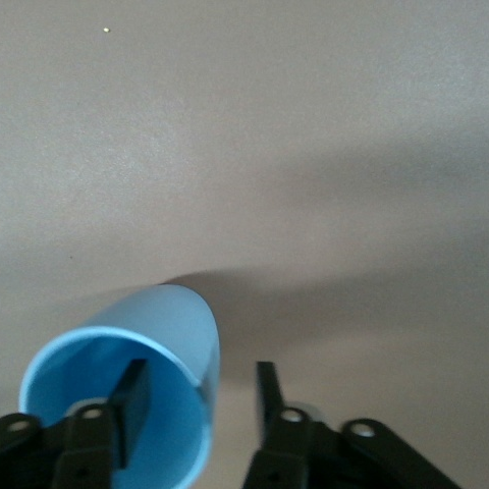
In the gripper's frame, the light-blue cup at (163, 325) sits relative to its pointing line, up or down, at 3.1 centimetres up.
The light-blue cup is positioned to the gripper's left.
